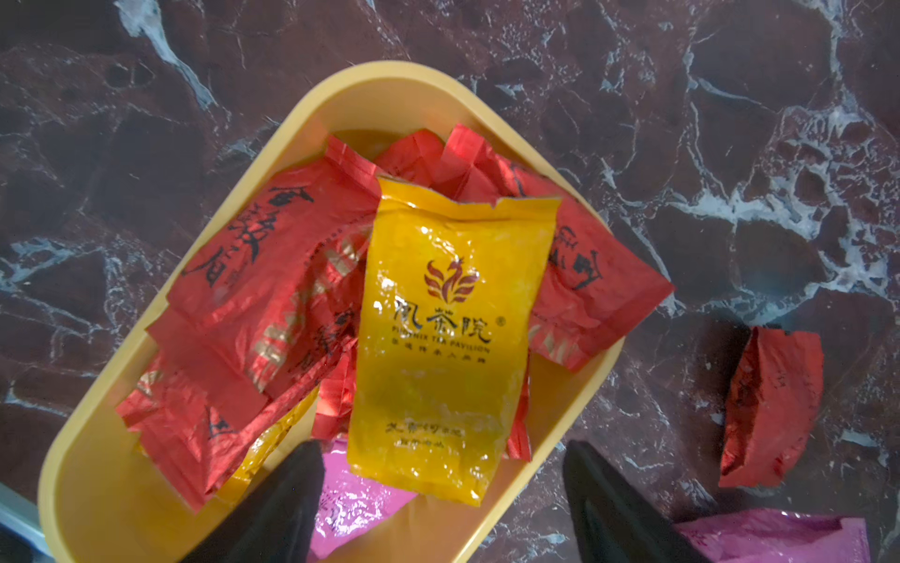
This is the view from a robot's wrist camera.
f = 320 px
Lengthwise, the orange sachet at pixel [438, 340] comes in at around 10.1 cm.
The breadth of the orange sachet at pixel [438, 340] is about 5.3 cm.
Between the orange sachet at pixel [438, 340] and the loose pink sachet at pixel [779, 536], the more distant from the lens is the loose pink sachet.
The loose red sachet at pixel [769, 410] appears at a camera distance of 19.5 cm.
